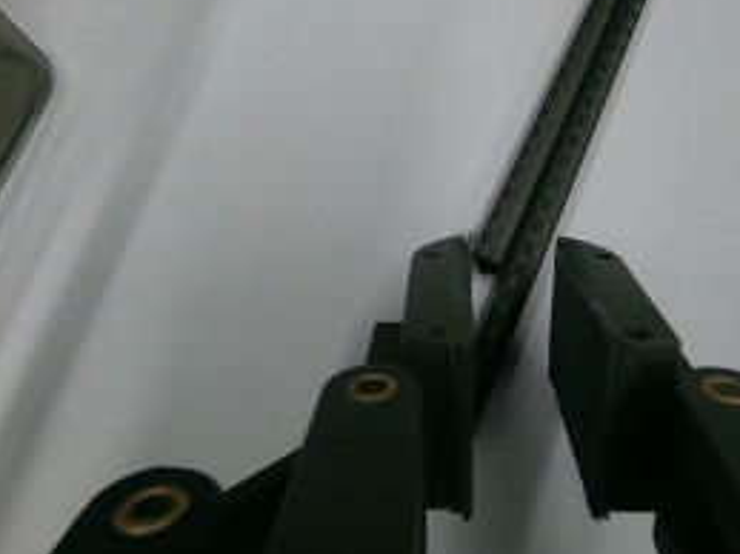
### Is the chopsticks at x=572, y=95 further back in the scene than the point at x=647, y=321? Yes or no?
Yes.

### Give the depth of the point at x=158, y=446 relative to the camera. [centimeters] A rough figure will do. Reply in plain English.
Along the camera's viewing axis, the point at x=158, y=446 is 12 centimeters out.

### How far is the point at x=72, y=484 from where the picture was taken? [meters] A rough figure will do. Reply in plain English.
The distance between the lens and the point at x=72, y=484 is 0.12 meters.

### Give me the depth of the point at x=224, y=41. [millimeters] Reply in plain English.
Measured from the camera, the point at x=224, y=41 is 144 millimeters away.

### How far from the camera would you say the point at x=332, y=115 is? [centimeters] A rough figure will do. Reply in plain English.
The point at x=332, y=115 appears at a camera distance of 13 centimeters.

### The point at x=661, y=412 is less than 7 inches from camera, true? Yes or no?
Yes.

